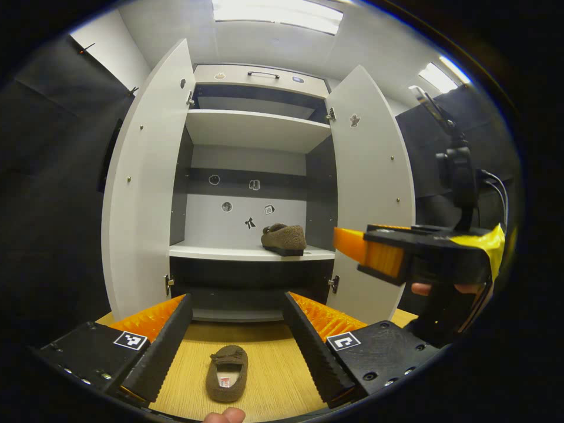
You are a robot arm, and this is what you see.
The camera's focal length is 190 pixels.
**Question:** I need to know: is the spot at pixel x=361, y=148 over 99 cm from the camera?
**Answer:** no

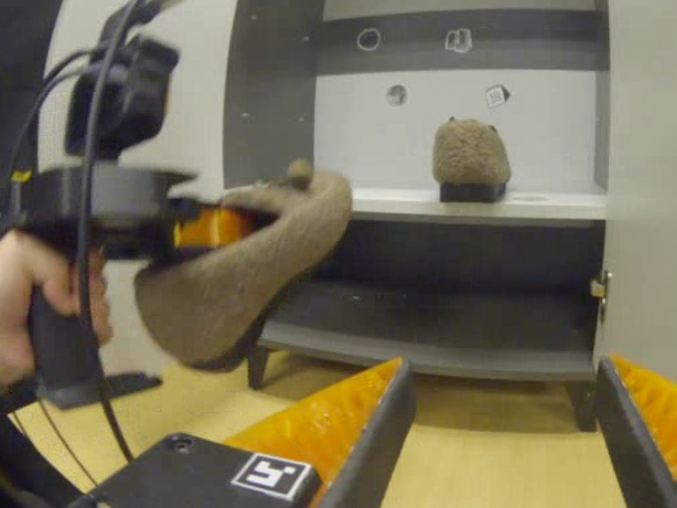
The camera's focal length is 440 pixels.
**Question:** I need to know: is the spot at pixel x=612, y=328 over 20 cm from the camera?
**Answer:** yes

